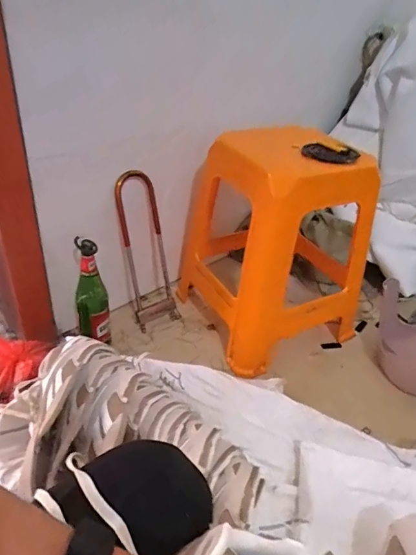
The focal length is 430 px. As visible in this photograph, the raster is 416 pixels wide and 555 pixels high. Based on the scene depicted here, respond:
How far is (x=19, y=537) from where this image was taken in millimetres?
194

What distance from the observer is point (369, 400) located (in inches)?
38.44

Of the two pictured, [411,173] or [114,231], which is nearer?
[114,231]

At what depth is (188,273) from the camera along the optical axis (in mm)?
1216

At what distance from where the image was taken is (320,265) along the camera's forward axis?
126.0 centimetres

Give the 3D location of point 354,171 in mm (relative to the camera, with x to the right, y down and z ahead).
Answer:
(282, -203, 817)

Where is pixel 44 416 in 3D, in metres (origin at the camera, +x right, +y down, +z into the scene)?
(-0.230, 0.196, 0.599)

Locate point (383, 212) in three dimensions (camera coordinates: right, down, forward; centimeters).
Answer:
(50.2, -18.6, 121.7)

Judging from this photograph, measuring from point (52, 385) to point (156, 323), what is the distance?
0.436 metres

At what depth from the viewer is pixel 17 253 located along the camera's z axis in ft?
3.583

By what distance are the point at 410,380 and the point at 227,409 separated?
46.4 centimetres

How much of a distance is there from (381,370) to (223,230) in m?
0.538

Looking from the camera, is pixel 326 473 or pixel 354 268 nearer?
pixel 326 473

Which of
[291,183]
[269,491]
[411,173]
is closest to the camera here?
[269,491]

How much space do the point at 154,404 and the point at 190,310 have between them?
0.546 meters

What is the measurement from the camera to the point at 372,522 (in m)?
0.664

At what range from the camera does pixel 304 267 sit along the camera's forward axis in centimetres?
127.2

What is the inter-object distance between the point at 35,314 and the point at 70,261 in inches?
9.77

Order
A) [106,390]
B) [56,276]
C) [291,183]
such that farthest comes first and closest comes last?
1. [56,276]
2. [291,183]
3. [106,390]

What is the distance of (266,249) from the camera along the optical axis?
0.862 metres

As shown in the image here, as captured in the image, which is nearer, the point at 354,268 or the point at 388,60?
the point at 354,268

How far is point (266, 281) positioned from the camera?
0.899 m

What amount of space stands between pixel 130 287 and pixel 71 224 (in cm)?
23.6
